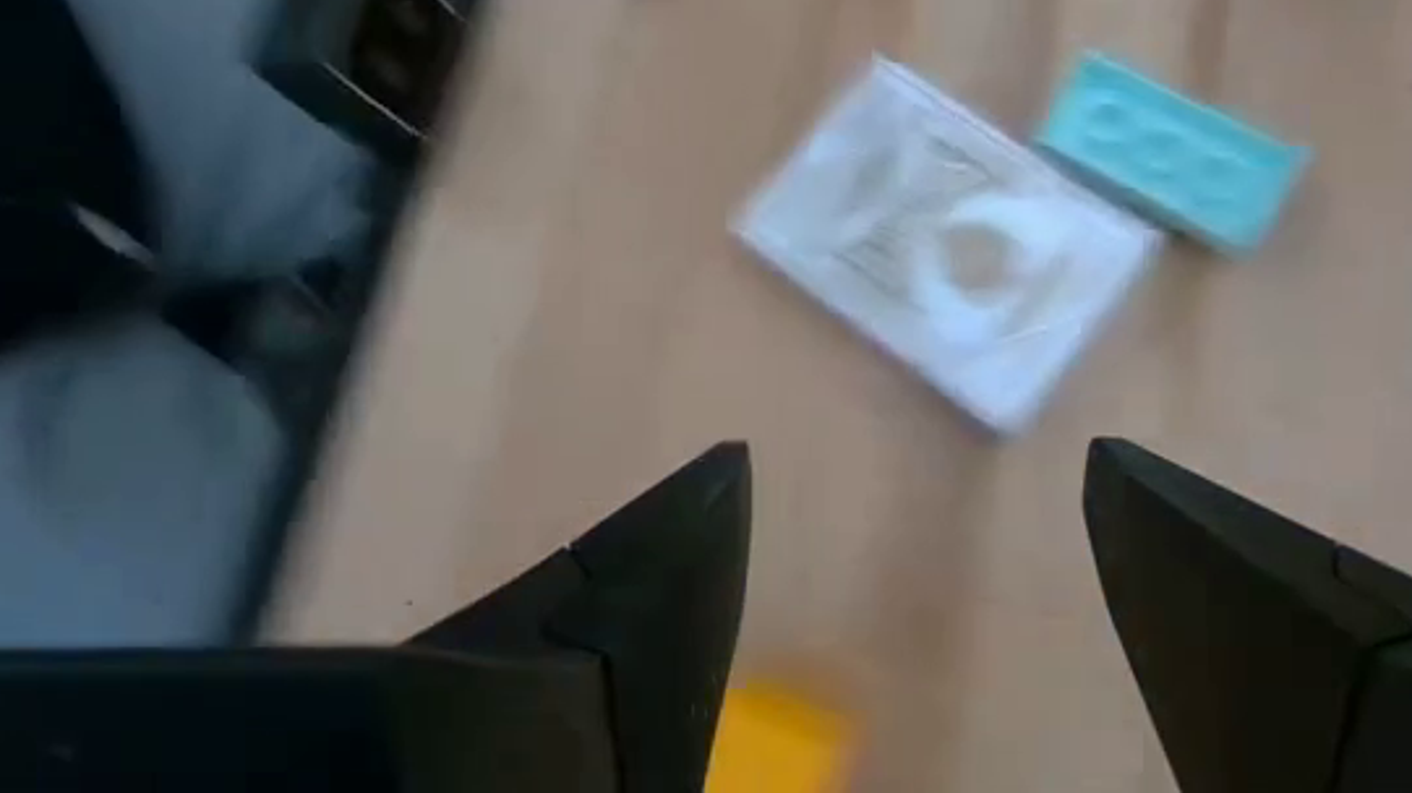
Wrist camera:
### Length of the light-blue block @ <1170, 155>?
[A] 6.3 cm
[B] 13.2 cm
[C] 27.6 cm
A

### Not the length, the width: how wide is the light-blue block @ <1170, 155>?
[A] 1.5 cm
[B] 3.3 cm
B

### Say the depth of the light-blue block @ <1170, 155>.
[A] 22.0 cm
[B] 10.7 cm
A

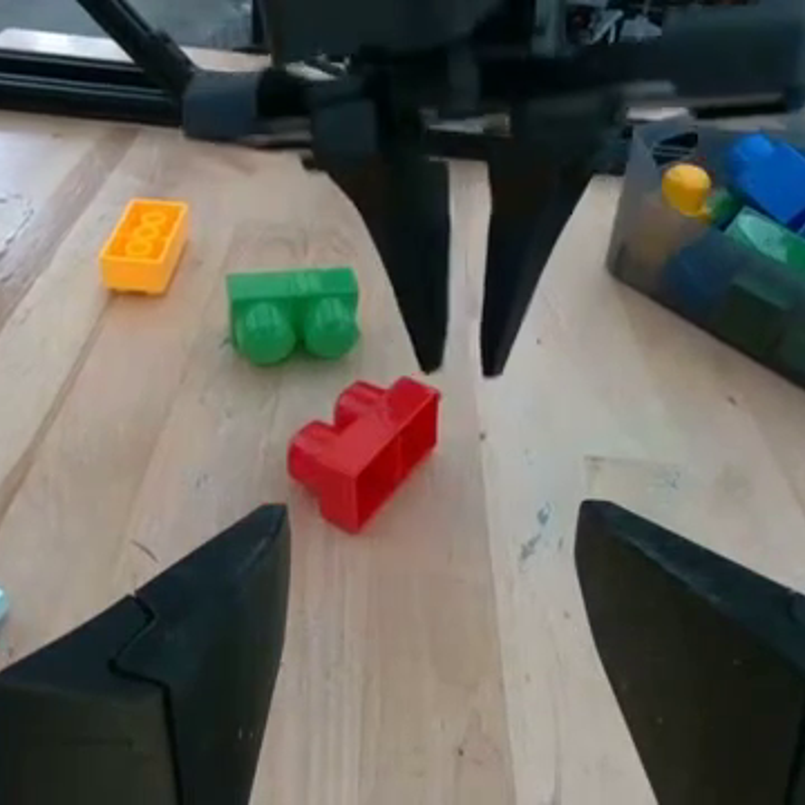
### Length of the green block @ <291, 305>?
[A] 11.9 cm
[B] 23.9 cm
[C] 5.9 cm
C

### Not the length, the width: how wide is the orange block @ <141, 253>?
[A] 6.7 cm
[B] 1.3 cm
[C] 2.3 cm
[D] 3.9 cm
D

### Say the depth of the green block @ <291, 305>.
[A] 103.3 cm
[B] 34.5 cm
[C] 20.0 cm
[D] 59.7 cm
B

